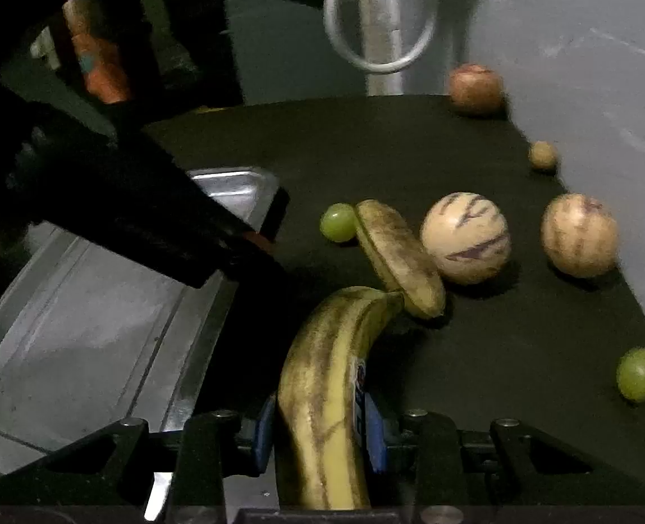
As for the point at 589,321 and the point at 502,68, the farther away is the point at 502,68.
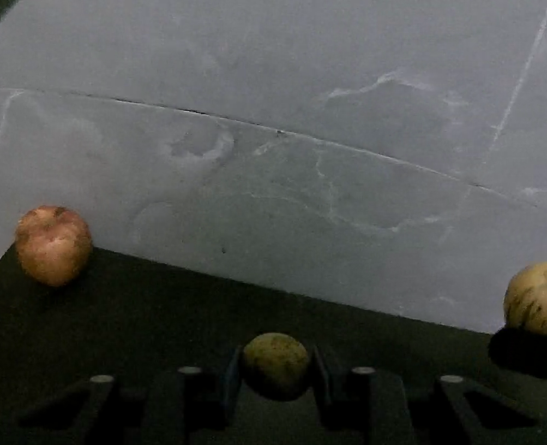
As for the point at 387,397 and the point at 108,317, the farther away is the point at 108,317.
